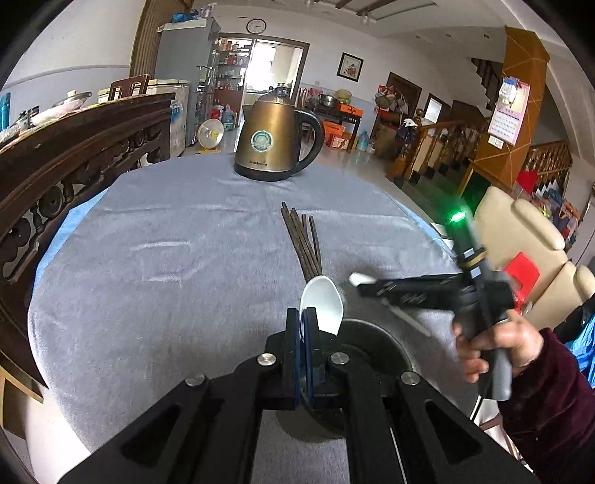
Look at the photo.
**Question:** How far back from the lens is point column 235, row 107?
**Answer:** Roughly 3.79 meters from the viewpoint.

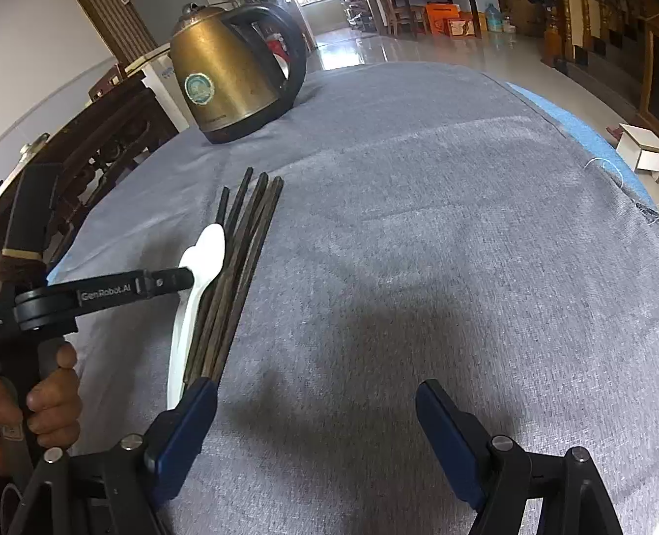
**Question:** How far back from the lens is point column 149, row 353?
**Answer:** Roughly 0.21 meters from the viewpoint.

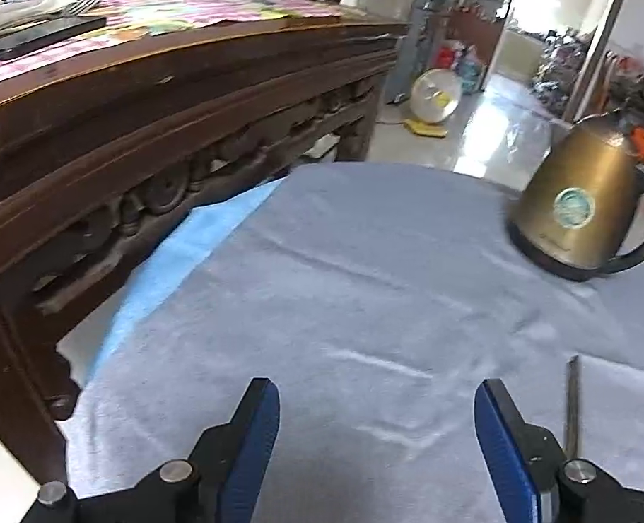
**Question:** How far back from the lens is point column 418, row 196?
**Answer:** Roughly 0.62 meters from the viewpoint.

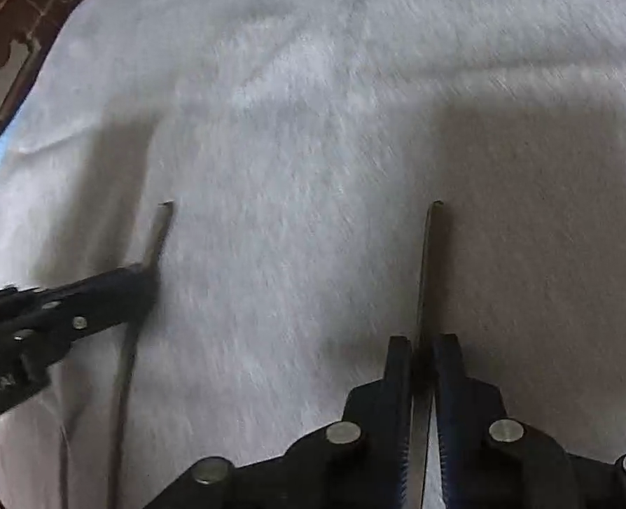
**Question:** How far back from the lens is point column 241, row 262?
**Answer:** Roughly 0.17 meters from the viewpoint.

